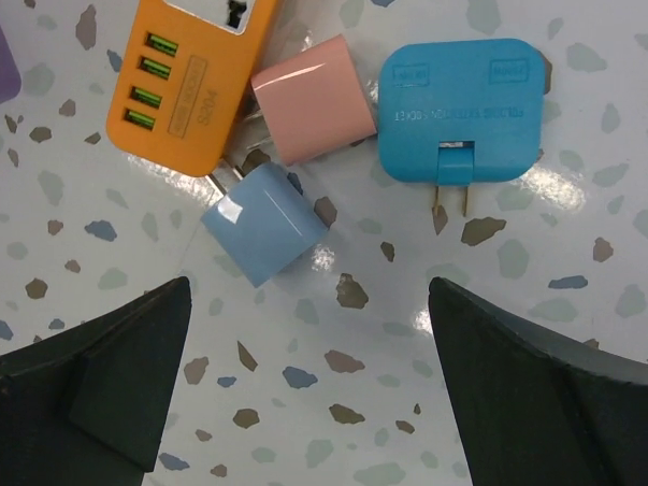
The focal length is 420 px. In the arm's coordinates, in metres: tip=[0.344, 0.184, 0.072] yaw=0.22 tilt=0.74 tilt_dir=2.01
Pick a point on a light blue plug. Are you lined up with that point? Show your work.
Light blue plug: pixel (264, 224)
Where the gripper would land, going straight down: (333, 252)
Offset right in the image ≈ -0.027 m
Offset up in the image ≈ 0.017 m
Image right, in the arm's axes = (cos(yaw), sin(yaw)) = (cos(0.22), sin(0.22)) = (0.976, 0.218)
Image up, in the arm's axes = (-sin(yaw), cos(yaw)) = (-0.218, 0.976)
Move = offset right × image right + offset up × image up = -0.027 × (0.976, 0.218) + 0.017 × (-0.218, 0.976) = (-0.030, 0.011) m
Goal = tip + move = (0.344, 0.184) + (-0.030, 0.011) = (0.314, 0.195) m
Length of the move = √((-0.030)² + 0.011²) = 0.032 m
Lined up (within 0.02 m)? 0.032 ≥ 0.02, so no
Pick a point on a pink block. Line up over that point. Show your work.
Pink block: pixel (310, 96)
Where the gripper would land, going straight down: (333, 252)
Offset right in the image ≈ -0.007 m
Offset up in the image ≈ 0.070 m
Image right, in the arm's axes = (cos(yaw), sin(yaw)) = (cos(0.22), sin(0.22)) = (0.976, 0.218)
Image up, in the arm's axes = (-sin(yaw), cos(yaw)) = (-0.218, 0.976)
Move = offset right × image right + offset up × image up = -0.007 × (0.976, 0.218) + 0.070 × (-0.218, 0.976) = (-0.022, 0.067) m
Goal = tip + move = (0.344, 0.184) + (-0.022, 0.067) = (0.322, 0.251) m
Length of the move = √((-0.022)² + 0.067²) = 0.071 m
Lined up already (within 0.02 m)? 0.071 ≥ 0.02, so no
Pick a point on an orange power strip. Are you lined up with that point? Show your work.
Orange power strip: pixel (202, 23)
Where the gripper would land, going straight down: (333, 252)
Offset right in the image ≈ -0.048 m
Offset up in the image ≈ 0.098 m
Image right, in the arm's axes = (cos(yaw), sin(yaw)) = (cos(0.22), sin(0.22)) = (0.976, 0.218)
Image up, in the arm's axes = (-sin(yaw), cos(yaw)) = (-0.218, 0.976)
Move = offset right × image right + offset up × image up = -0.048 × (0.976, 0.218) + 0.098 × (-0.218, 0.976) = (-0.068, 0.085) m
Goal = tip + move = (0.344, 0.184) + (-0.068, 0.085) = (0.276, 0.269) m
Length of the move = √((-0.068)² + 0.085²) = 0.109 m
Lined up (within 0.02 m)? 0.109 ≥ 0.02, so no
